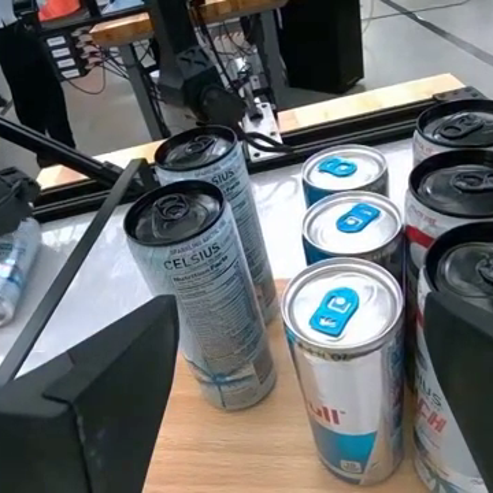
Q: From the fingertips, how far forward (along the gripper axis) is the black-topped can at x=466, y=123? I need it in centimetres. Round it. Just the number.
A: 17
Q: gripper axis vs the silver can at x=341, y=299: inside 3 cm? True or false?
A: False.
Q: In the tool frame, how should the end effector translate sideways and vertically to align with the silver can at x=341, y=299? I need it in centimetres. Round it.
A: right 2; down 4
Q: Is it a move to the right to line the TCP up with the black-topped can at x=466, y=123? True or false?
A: True.
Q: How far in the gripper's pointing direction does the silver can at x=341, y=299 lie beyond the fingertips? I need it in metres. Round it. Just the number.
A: 0.08
